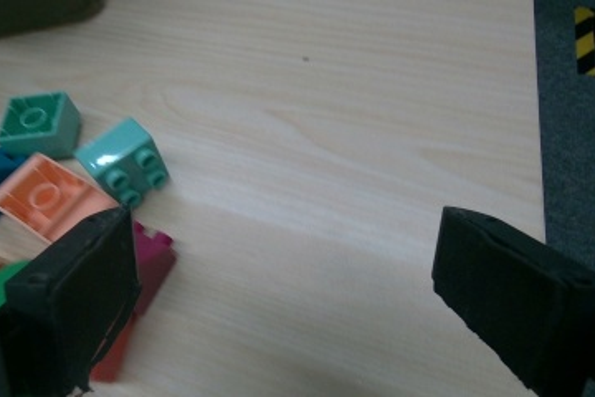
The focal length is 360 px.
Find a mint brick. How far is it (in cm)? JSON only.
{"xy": [124, 161], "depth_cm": 16.2}
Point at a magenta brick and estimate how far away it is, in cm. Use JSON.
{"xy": [154, 258], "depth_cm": 14.7}
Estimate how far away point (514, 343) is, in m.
0.07
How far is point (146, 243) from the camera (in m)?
0.15
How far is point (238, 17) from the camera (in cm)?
26.2
